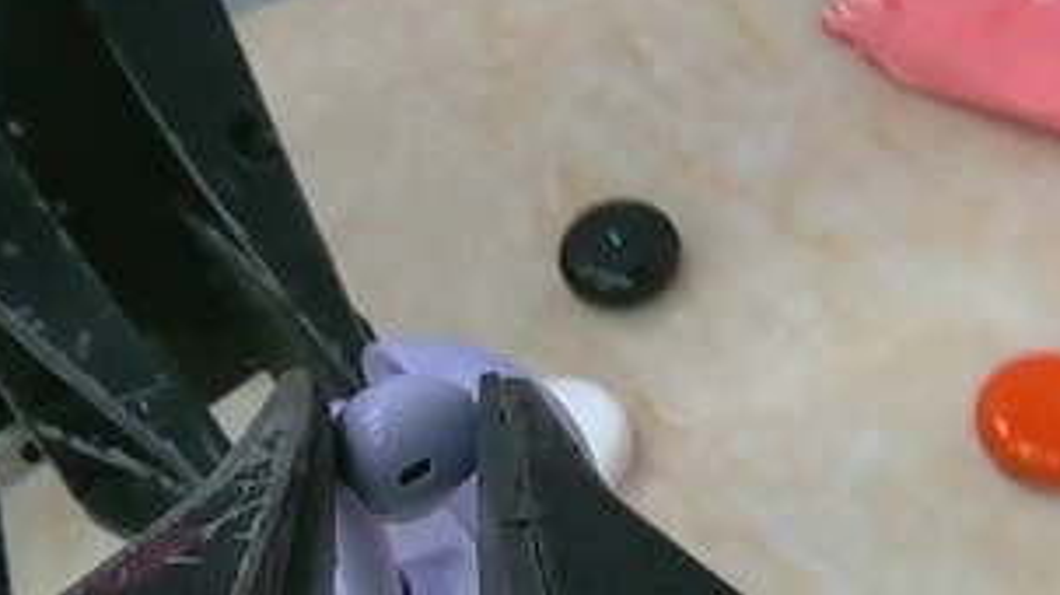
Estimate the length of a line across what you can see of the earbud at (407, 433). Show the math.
Real size ~ 1.5 cm
Endpoints: (407, 376), (407, 519)
Size in pixels = 519 - 376 = 143 px
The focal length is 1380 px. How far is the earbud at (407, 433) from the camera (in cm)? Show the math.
Distance = focal length * real size / size in pixels = 1380 * 1.5 / 143 = 14.5 cm
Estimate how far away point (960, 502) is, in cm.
46.3
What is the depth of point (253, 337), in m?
0.257
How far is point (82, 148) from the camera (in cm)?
23.4
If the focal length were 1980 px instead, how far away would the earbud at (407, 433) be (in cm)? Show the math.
Distance = focal length * real size / size in pixels = 1980 * 1.5 / 143 = 20.8 cm
